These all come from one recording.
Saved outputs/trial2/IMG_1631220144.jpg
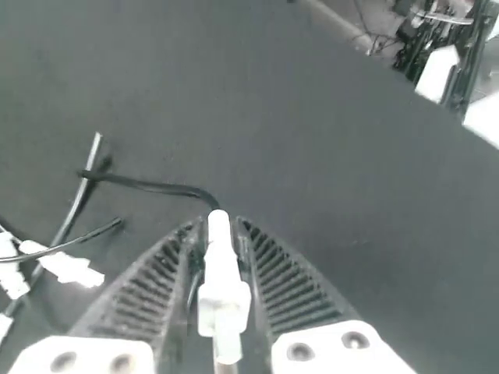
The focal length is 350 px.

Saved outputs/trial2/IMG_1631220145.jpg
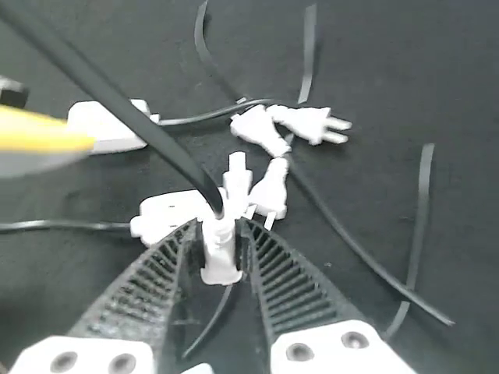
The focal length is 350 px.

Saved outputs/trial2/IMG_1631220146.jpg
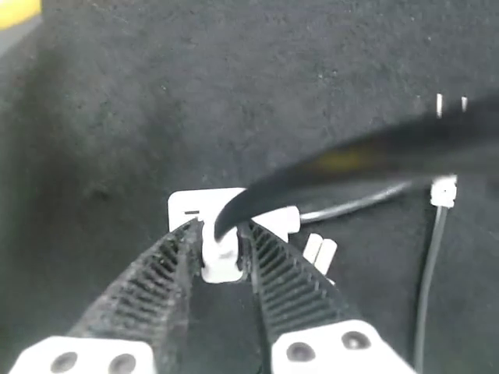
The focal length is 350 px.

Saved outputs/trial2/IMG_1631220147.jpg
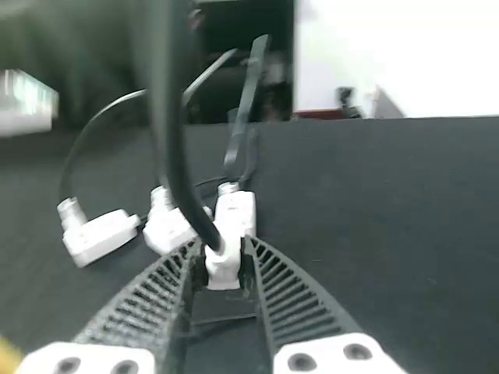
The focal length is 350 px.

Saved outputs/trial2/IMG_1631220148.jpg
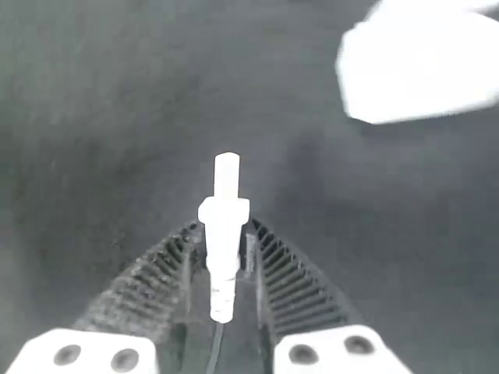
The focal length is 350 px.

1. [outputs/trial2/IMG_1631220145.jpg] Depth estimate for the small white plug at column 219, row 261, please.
12.4 cm
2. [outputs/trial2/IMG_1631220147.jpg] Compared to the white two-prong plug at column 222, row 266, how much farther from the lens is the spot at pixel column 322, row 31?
112.7 cm
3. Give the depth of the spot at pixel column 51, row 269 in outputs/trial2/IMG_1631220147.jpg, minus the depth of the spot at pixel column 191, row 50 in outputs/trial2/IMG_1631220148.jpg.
14.2 cm
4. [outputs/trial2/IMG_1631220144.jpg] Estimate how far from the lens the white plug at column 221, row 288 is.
11.1 cm
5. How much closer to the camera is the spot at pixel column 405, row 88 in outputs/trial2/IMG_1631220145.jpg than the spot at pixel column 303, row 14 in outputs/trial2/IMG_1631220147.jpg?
98.7 cm
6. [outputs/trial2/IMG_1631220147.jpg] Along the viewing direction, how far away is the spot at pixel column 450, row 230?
29.2 cm
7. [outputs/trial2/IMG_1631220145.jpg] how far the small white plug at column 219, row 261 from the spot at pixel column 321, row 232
10.4 cm
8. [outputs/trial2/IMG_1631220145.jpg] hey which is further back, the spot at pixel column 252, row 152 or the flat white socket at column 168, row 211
the spot at pixel column 252, row 152
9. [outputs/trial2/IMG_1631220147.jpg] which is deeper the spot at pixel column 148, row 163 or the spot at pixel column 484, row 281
the spot at pixel column 148, row 163
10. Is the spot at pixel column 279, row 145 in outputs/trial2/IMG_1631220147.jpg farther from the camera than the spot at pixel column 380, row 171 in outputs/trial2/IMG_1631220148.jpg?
yes
